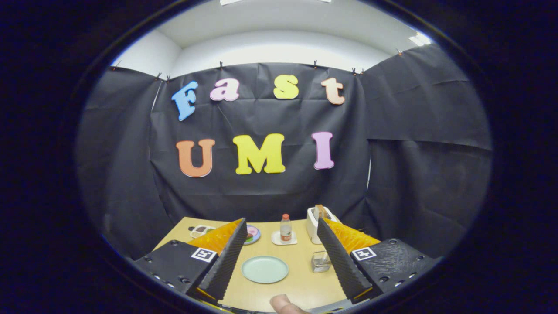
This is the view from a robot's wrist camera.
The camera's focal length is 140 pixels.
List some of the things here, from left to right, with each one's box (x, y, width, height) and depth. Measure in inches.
- blue foam letter: [171, 81, 27, 40]; 31.4 in
- pink foam letter: [210, 78, 29, 23]; 34.1 in
- yellow foam letter: [233, 133, 53, 42]; 37.8 in
- colorful round plate: [244, 225, 17, 20]; 29.1 in
- white plastic object: [272, 231, 26, 14]; 26.3 in
- yellow foam letter: [273, 75, 26, 24]; 37.1 in
- bottle with red cap: [280, 214, 12, 28]; 23.5 in
- white plastic object: [306, 206, 34, 39]; 25.0 in
- pink foam letter: [312, 132, 22, 38]; 39.3 in

